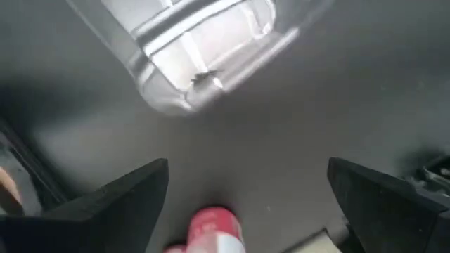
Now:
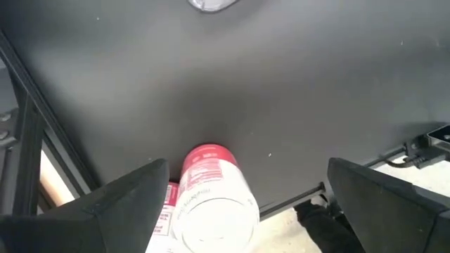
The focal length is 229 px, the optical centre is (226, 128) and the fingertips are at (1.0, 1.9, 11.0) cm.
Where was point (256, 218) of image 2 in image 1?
out of view
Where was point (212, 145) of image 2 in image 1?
[214, 210]
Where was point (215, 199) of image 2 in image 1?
out of view
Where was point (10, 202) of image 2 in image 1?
out of view
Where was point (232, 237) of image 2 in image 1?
out of view
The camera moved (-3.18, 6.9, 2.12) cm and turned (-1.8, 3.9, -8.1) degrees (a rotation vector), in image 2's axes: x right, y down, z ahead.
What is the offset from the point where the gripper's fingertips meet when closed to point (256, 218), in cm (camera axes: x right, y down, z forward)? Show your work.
Same point in image 1: out of view, so can't triangulate
Depth ≈ 17.5 cm
Right of the camera = (x - centre x) * depth / focal length = (256 - 226) * 17.5 / 229 = 2.3 cm
Down from the camera = (y - centre y) * depth / focal length = (218 - 128) * 17.5 / 229 = 6.9 cm
Offset = (right, down, depth) - fingertips = (2.3, 6.9, 17.5) - (1.0, 1.9, 11.0) = (1.3, 5.0, 6.5) cm
Between the fingers? no
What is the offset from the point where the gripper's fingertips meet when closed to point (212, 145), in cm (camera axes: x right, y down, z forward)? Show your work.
Same point in image 1: (214, 210)
Lens distortion: small
Corrected for the turn = (214, 210) rotated by (1.8, -3.9, 8.1) degrees = (188, 199)
Disparity in y = 199 - 145 = 54 px
Pixels from centre = 199 - 128 = 71 px
Depth = (focal length * move down - pixels from centre * move ahead) / disparity = (229 * 6.9 - 71 * 2.12) / 54 = (1580.1 - 150.52) / 54 = 1429.58 / 54 = 26.5 cm
Right of the camera = (x - centre x) * depth / focal length = (212 - 226) * 26.5 / 229 = -1.6 cm
Down from the camera = (y - centre y) * depth / focal length = (145 - 128) * 26.5 / 229 = 2.0 cm
Offset = (right, down, depth) - fingertips = (-1.6, 2.0, 26.5) - (1.0, 1.9, 11.0) = (-2.6, 0.1, 15.5) cm
Between the fingers? no
